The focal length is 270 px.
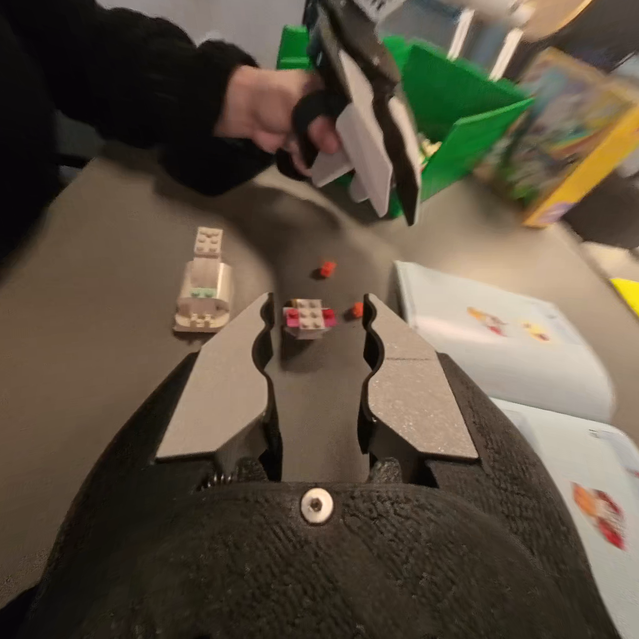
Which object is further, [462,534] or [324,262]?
[324,262]

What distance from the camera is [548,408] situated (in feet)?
0.671

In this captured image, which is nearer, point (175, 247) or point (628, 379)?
point (175, 247)

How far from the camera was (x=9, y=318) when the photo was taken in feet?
0.500

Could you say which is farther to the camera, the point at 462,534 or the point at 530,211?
the point at 530,211

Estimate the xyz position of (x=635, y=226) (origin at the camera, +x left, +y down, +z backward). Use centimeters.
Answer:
(-47.1, -13.9, -40.0)

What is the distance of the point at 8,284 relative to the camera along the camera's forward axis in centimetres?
16.2

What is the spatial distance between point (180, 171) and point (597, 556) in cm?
41.0

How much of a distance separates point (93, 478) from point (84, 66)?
349 mm

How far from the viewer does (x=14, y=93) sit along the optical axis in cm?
17.0

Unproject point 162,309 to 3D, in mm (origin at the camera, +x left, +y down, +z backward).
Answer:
(104, -6, -177)

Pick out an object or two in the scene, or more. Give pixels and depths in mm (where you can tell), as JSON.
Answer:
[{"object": "yellow set box", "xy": [570, 138], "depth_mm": 320}, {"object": "orange bricks", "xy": [326, 268], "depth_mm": 227}, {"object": "green bin", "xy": [467, 114]}]

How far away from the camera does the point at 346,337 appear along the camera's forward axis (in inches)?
7.86

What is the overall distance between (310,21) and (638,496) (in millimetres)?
363

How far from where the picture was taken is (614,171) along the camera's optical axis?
16.41 inches

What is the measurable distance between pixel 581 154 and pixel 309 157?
0.336m

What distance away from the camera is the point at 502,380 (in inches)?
7.92

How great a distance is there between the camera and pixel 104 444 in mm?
131
